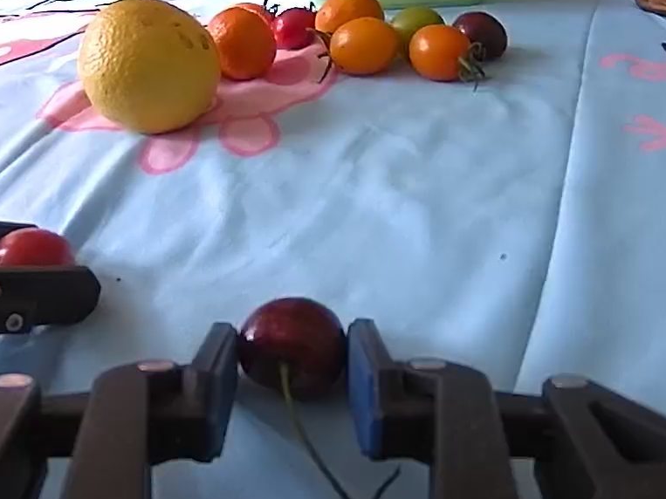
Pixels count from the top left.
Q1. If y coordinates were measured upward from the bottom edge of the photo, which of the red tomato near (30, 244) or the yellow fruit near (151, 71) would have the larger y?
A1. the yellow fruit

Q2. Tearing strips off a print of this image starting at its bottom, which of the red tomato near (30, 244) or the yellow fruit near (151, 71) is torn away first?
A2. the red tomato

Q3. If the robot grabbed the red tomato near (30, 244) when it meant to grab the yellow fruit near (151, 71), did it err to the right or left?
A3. left

